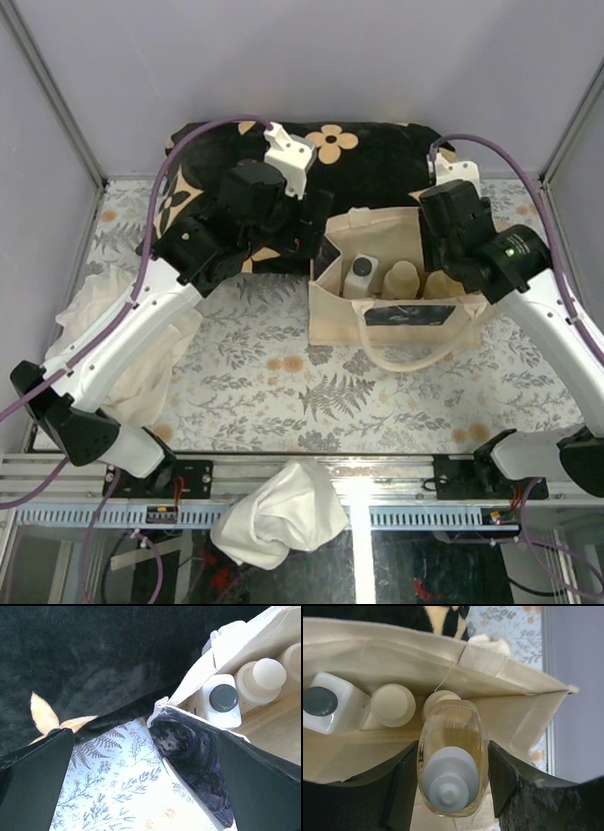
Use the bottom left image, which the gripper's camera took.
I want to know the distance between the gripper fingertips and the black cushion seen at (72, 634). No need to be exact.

approx 19cm

